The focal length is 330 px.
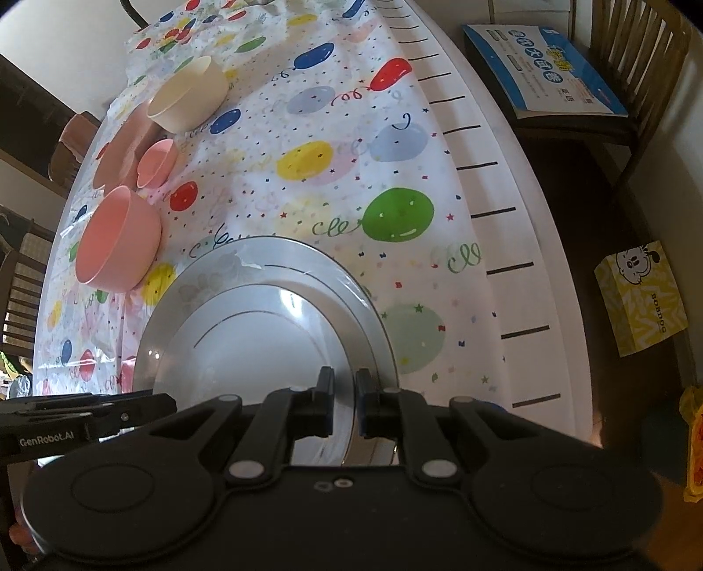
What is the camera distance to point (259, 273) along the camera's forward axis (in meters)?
0.18

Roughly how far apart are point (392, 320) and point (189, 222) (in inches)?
8.82

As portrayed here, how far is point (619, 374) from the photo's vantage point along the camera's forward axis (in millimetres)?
671

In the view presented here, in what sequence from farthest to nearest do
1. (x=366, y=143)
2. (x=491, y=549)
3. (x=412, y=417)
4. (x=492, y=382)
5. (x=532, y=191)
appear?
(x=366, y=143)
(x=532, y=191)
(x=492, y=382)
(x=412, y=417)
(x=491, y=549)

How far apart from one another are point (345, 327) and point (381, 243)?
2.89 inches

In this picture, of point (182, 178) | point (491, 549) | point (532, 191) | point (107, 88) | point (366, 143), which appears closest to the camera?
point (491, 549)

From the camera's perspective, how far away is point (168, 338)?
0.20 meters

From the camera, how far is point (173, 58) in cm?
51.5

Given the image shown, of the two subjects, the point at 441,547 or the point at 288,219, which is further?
the point at 288,219

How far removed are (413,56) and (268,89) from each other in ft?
0.55

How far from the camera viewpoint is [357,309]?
0.15 m

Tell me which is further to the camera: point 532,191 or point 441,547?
point 532,191

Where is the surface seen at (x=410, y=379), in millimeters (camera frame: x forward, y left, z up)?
(175, -36, -44)

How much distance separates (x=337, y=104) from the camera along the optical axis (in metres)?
0.27

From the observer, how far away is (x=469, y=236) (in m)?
0.18

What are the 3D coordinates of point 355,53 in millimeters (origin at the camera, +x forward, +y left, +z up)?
(285, -11, 269)

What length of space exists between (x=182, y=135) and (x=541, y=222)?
425 mm

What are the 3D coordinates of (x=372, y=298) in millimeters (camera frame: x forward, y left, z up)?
(198, -16, 1)

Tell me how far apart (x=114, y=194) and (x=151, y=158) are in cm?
9.4

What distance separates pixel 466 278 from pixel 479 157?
0.303ft

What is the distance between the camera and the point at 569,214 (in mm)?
832

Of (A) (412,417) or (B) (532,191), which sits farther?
(B) (532,191)

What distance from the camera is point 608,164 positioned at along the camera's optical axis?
0.75 m
